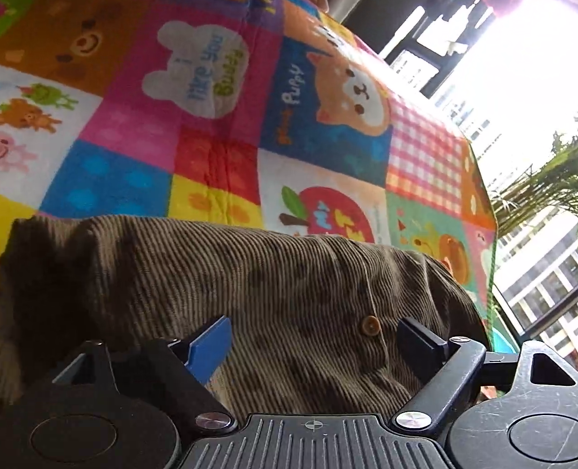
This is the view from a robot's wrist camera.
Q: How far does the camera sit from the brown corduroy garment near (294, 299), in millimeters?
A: Maybe 196 mm.
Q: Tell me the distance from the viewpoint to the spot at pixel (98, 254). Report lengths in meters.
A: Roughly 0.145 m.
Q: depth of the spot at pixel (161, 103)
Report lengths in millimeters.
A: 371 mm.
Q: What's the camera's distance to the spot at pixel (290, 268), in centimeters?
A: Its depth is about 19.6 cm.
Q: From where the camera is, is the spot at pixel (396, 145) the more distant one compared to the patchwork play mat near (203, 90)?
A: Yes.
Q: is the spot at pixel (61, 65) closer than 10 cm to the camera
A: No.
